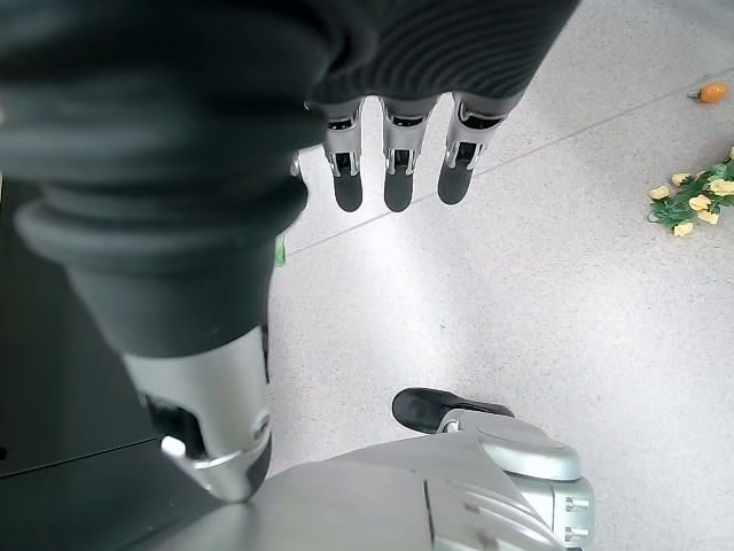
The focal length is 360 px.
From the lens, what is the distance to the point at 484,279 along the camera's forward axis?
0.549 meters

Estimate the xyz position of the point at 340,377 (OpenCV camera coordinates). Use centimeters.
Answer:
(-1.5, 13.4, 57.8)

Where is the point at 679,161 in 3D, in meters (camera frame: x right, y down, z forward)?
(0.480, -0.192, 0.524)

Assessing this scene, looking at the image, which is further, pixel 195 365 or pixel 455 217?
pixel 455 217

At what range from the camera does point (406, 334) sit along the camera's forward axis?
56.3cm

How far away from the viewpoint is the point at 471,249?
56.4 cm

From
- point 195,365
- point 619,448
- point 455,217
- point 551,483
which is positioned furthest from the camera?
point 455,217

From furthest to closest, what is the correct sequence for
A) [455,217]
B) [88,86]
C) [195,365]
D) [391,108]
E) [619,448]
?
[455,217]
[619,448]
[391,108]
[195,365]
[88,86]

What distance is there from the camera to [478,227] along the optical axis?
1.867ft

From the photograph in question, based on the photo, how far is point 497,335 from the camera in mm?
529

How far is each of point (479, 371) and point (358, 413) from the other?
0.632ft

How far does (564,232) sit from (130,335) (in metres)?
0.602

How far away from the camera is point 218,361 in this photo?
66 mm

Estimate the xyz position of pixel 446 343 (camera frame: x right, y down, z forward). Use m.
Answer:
(0.146, 0.076, 0.545)

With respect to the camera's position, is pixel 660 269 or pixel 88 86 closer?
pixel 88 86

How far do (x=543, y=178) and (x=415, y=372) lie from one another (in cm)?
35.9

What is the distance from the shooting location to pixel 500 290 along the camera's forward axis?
1.774ft

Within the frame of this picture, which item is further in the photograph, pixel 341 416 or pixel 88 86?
pixel 341 416

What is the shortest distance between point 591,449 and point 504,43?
0.549 metres

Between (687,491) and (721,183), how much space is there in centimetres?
38.3

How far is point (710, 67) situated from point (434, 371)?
0.639 metres

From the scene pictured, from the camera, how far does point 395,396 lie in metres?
0.549

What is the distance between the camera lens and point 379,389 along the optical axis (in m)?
0.558
